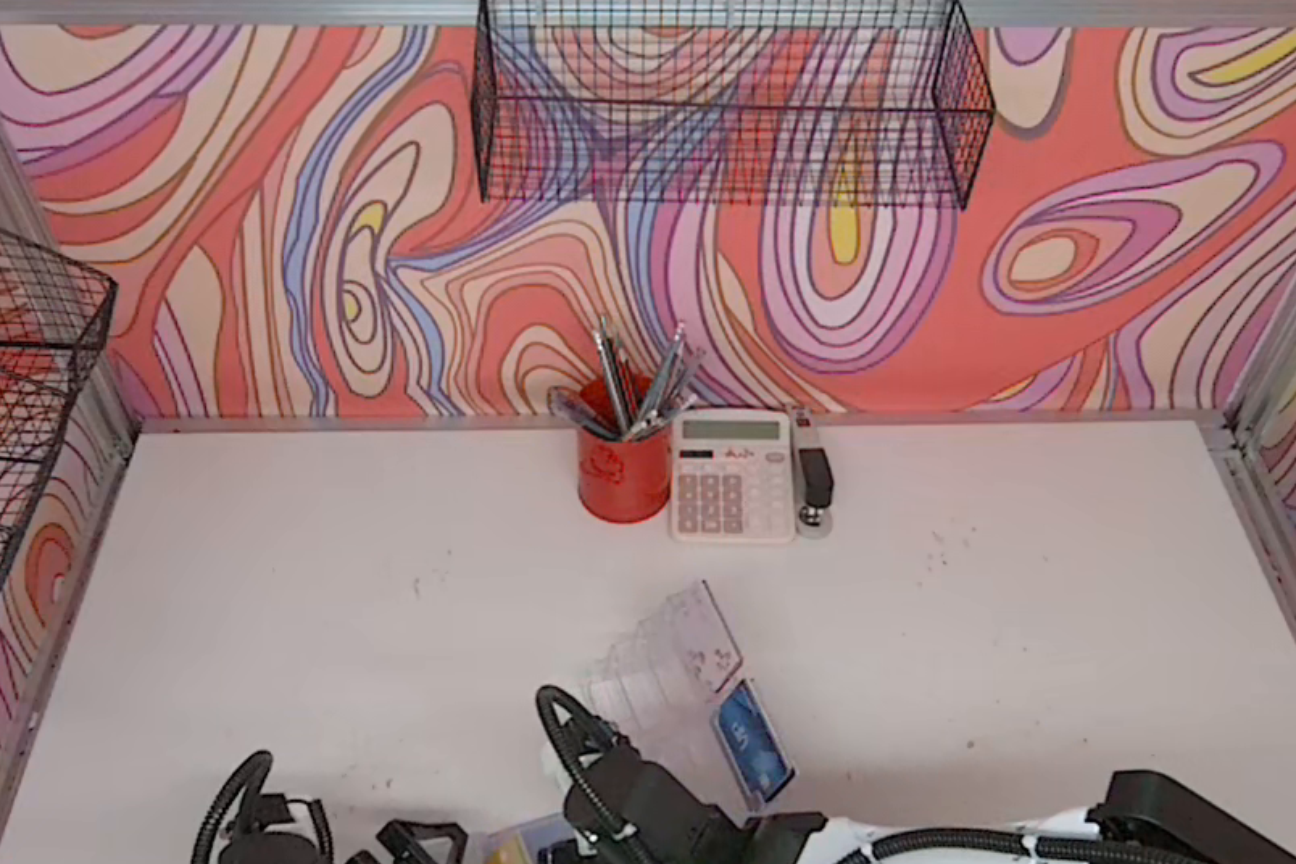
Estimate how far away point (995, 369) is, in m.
1.239
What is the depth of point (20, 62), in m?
0.976
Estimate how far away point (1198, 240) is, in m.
1.136
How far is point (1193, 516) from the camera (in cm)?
117.6
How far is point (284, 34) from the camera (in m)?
0.970
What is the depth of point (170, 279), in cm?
113.8
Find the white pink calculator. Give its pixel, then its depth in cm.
(732, 473), 117.6 cm
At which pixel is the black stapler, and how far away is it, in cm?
(818, 481), 113.1 cm
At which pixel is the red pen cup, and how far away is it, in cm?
(623, 439), 107.7 cm
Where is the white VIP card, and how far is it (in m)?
(695, 608), 0.968 m
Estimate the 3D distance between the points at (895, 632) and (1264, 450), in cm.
52.7
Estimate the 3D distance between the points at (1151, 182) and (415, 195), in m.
0.671
